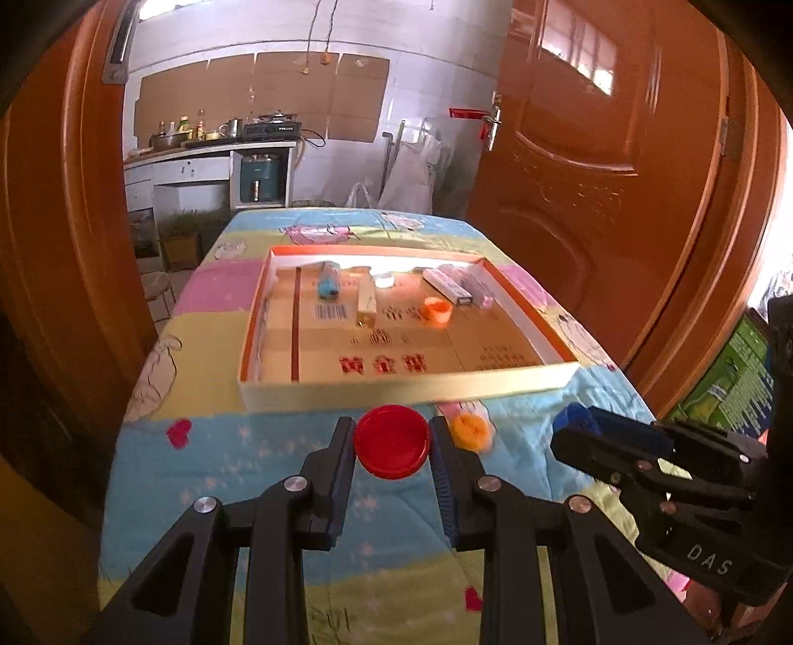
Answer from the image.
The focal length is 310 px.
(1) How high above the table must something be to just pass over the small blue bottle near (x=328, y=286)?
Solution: 19 mm
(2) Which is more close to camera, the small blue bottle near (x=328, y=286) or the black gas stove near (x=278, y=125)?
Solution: The small blue bottle
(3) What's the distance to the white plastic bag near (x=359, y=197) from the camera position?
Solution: 1248 mm
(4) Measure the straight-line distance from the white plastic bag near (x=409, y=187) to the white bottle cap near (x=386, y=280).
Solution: 1253 mm
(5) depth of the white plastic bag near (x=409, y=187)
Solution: 1378 mm
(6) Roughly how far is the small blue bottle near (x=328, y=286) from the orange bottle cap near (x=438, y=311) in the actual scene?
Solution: 120 mm
